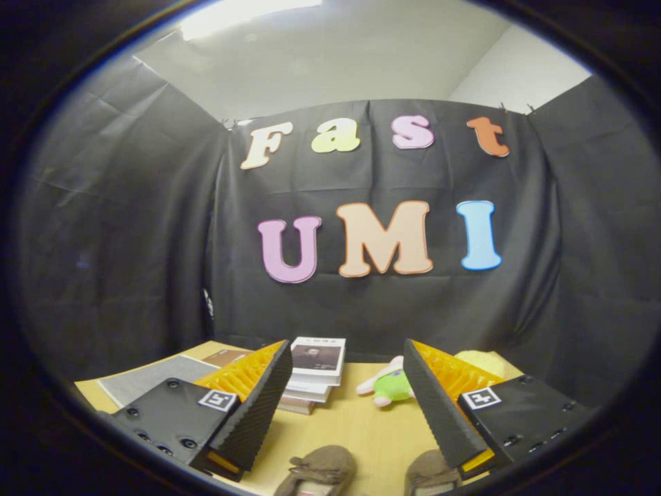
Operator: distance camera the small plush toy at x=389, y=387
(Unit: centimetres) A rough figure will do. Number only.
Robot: 41
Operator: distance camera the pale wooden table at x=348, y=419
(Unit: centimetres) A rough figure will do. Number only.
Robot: 37
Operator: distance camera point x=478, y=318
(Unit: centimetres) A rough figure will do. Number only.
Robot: 71
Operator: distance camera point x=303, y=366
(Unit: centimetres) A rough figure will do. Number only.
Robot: 50
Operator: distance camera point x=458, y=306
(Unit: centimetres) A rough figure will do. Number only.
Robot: 76
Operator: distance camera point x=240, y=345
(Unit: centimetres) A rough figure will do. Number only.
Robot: 102
